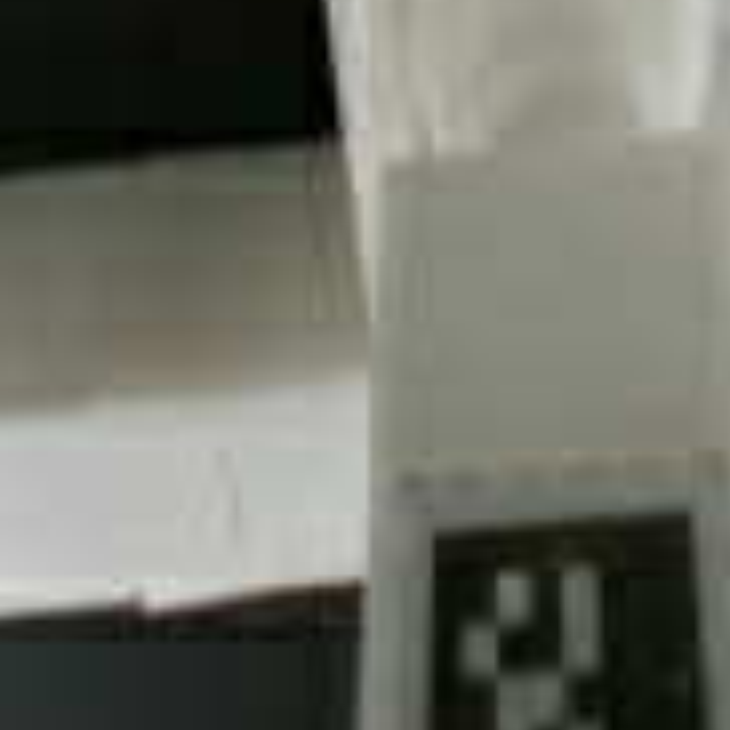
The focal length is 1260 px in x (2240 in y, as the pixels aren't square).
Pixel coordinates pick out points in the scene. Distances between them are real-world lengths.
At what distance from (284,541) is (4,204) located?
5.2cm

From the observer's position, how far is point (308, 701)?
0.230 meters

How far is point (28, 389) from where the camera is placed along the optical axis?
0.563ft

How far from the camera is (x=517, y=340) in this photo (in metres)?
0.087

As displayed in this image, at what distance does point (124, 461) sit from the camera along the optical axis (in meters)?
0.170

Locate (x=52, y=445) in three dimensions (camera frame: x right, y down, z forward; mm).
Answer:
(-40, 6, 170)

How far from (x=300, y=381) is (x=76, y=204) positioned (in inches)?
1.68

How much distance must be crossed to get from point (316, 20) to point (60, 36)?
0.036 m

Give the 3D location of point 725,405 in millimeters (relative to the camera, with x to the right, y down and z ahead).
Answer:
(24, 2, 83)

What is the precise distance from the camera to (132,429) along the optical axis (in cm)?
16.8

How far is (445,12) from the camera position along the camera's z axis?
0.137 meters

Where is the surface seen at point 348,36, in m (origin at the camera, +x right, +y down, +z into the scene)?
(-0.002, -0.020, 0.139)

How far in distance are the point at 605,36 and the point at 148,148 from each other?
9.7cm

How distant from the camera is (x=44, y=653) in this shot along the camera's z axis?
0.233 m

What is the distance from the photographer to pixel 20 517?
0.176 metres

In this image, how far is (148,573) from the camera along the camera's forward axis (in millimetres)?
177
